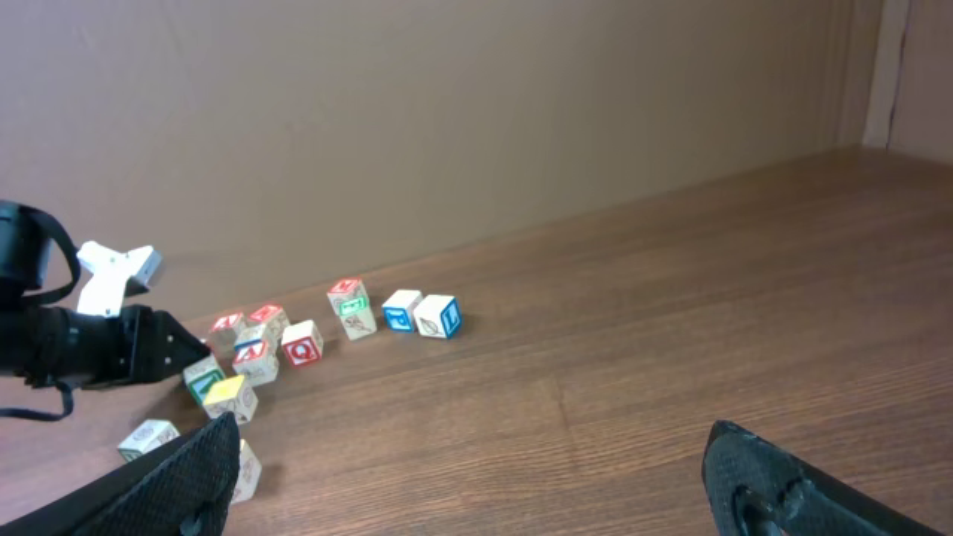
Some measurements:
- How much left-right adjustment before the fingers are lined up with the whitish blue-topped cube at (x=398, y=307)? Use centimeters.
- 7.4 cm to the left
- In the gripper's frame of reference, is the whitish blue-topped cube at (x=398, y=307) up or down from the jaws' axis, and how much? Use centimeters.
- 16.2 cm down
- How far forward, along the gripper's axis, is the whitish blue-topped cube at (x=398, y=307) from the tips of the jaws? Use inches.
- 13.5 in
